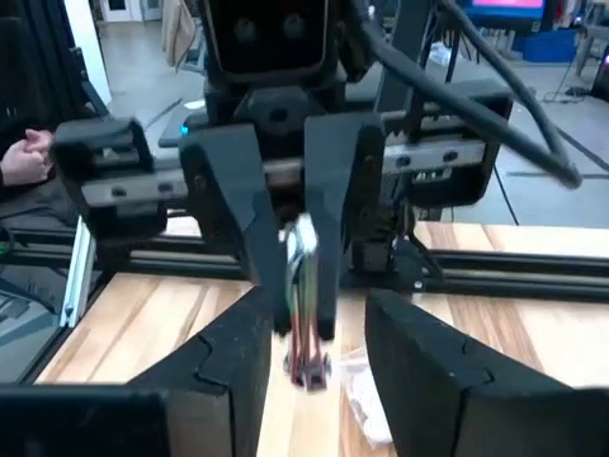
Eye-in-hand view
Is point <124, 39> in excess of 3000 mm from the lens?
Options: Yes | No
Yes
Can you estimate how far point <305, 302> is from point <147, 378>?
Options: 37 mm | 63 mm
63 mm
I want to know how far point <147, 378> is from the camera.
Options: 13 mm | 59 mm | 28 mm | 6 mm
59 mm
i need the depth for point <141, 20>
Options: 10017 mm | 5096 mm
5096 mm
